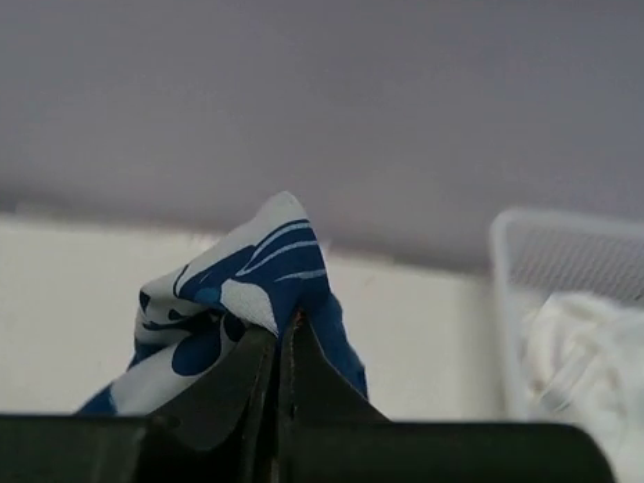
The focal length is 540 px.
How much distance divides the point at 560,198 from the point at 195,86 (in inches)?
14.96

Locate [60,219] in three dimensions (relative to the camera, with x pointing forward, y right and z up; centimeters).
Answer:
(65.1, -31.9, 2.7)

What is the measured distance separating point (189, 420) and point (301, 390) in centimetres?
2.0

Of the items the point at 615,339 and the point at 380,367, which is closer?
the point at 615,339

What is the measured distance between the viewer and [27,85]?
0.509 meters

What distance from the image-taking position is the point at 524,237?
0.573 m

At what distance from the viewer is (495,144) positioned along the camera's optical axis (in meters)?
0.519

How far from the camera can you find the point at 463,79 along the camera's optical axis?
0.468 meters

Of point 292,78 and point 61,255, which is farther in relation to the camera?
point 61,255

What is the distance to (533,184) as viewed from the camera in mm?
556

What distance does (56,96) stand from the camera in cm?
51.8

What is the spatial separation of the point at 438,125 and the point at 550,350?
0.241 meters

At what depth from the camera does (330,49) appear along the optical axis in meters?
0.456

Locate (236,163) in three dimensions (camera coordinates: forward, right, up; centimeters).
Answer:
(56.9, -9.0, 8.1)

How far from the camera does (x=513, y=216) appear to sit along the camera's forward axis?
0.565m

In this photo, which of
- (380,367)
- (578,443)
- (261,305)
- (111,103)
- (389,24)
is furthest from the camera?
(380,367)

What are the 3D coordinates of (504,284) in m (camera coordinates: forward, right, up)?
(0.514, 0.172, -0.041)

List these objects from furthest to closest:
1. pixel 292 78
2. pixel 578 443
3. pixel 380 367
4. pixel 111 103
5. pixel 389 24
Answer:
pixel 380 367 > pixel 111 103 > pixel 292 78 > pixel 389 24 > pixel 578 443

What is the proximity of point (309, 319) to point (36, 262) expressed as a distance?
54.9cm

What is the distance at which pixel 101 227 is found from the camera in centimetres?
63.2

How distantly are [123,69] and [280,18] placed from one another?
155 mm

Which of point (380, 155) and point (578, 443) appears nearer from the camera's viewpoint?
point (578, 443)

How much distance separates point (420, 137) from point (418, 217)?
0.117 meters
